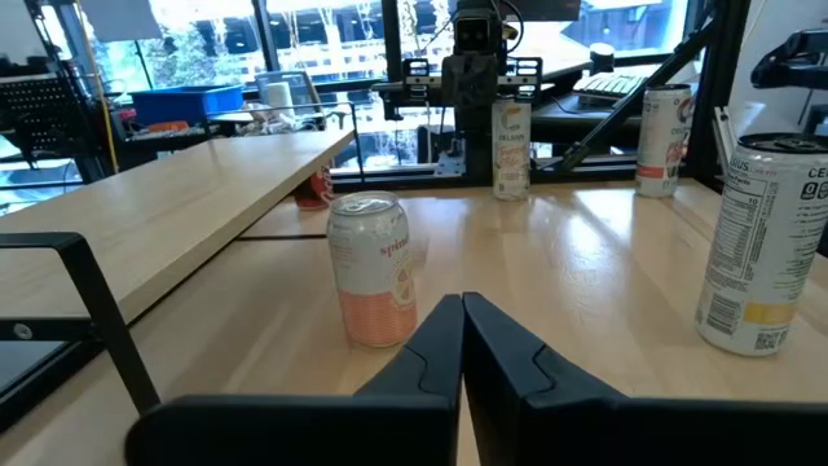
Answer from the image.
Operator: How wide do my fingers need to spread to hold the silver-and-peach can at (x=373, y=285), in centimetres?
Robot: 6.1 centimetres
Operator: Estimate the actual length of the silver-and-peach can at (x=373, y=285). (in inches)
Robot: 5.1 inches
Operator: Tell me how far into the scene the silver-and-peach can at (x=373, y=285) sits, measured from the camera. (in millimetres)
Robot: 317 millimetres
